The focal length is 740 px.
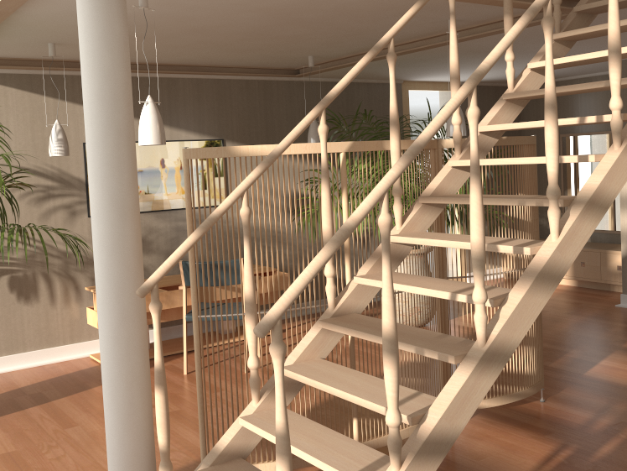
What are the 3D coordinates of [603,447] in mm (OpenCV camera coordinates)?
(1512, 1098, 3878)

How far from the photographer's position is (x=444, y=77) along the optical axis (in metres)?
8.07

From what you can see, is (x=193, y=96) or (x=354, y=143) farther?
(x=193, y=96)

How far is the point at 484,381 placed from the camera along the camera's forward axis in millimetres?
2624

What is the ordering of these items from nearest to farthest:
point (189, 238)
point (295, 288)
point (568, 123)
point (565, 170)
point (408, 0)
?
point (295, 288)
point (189, 238)
point (568, 123)
point (408, 0)
point (565, 170)

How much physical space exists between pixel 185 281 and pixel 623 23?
3530 millimetres

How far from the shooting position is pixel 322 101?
3.32m

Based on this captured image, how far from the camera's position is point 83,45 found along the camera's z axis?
3035 mm

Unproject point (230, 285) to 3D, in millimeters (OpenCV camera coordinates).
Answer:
(-382, 228, 3470)

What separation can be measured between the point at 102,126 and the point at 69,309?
3.66m

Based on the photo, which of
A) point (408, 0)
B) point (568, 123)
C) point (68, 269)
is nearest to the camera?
point (568, 123)

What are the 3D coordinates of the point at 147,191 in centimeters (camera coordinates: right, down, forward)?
(-147, -40, 664)

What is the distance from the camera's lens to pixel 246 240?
3145 mm

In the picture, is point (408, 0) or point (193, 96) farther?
point (193, 96)

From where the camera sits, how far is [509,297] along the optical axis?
2.76 m

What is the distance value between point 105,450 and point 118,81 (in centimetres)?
222

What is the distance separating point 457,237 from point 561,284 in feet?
18.6

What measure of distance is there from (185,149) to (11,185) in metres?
2.62

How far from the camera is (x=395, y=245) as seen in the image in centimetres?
358

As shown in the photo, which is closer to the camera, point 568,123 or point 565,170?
point 568,123

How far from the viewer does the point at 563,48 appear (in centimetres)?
420

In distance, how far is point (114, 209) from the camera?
3.08 meters

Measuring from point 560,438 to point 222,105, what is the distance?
4.37 metres
